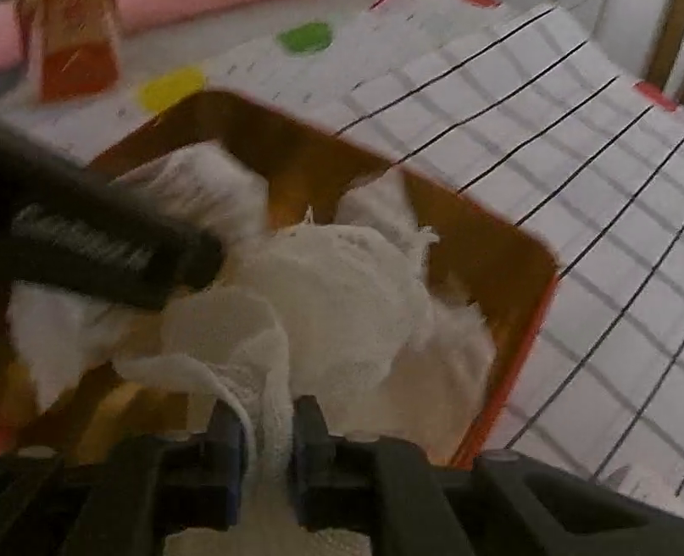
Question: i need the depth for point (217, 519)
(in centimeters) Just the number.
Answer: 9

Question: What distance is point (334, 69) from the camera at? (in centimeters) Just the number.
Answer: 43

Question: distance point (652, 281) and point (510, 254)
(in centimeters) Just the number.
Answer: 13

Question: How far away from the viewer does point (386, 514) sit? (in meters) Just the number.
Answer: 0.07

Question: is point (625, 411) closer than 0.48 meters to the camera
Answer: Yes

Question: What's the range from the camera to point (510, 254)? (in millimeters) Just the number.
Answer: 258

